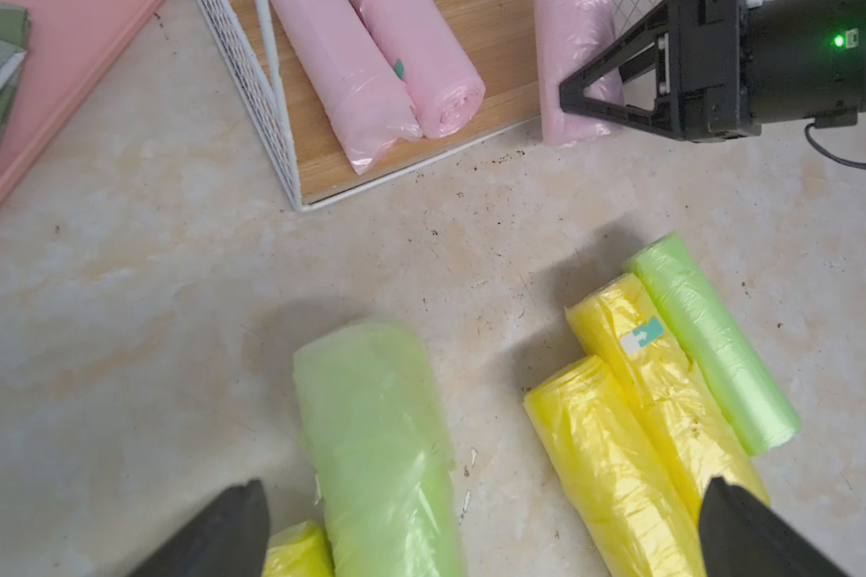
### Which direction, right or left, must x grow across the image so that the green roll @ x=749, y=397 gets a larger x than the pale pink roll @ x=423, y=51? Format: JSON
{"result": "right"}

### Splitting the picture with one vertical line so the pale pink roll @ x=423, y=51 and the green roll @ x=749, y=397 land on different sides, which side gets the pale pink roll @ x=423, y=51: right or left? Format: JSON
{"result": "left"}

